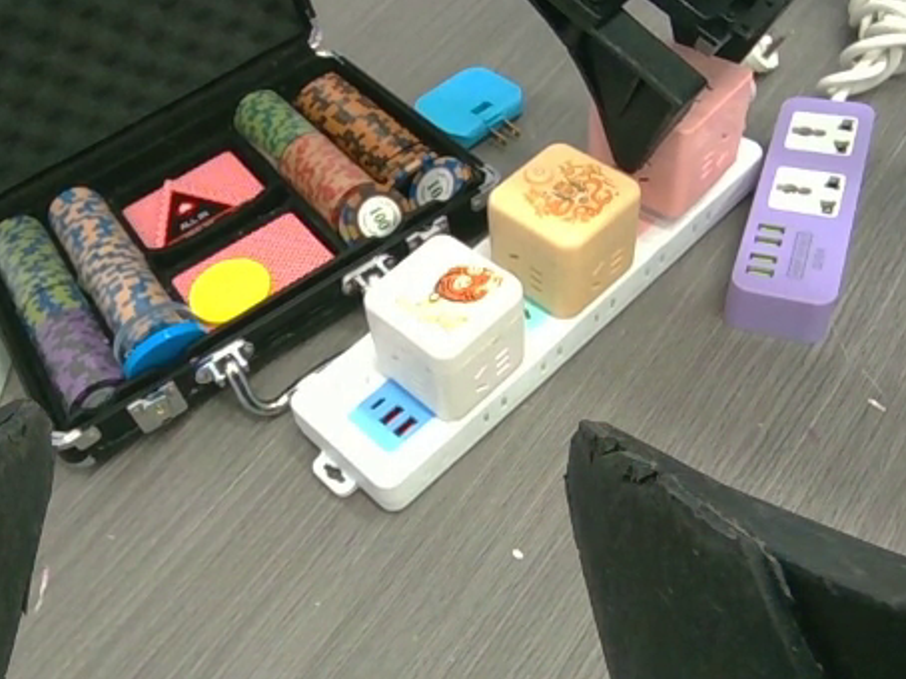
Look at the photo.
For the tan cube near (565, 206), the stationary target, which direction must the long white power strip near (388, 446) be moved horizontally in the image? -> Right.
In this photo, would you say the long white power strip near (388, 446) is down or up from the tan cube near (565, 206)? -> Down.
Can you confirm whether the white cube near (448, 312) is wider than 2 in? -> Yes.
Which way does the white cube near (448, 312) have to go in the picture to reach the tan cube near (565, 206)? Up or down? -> Up.
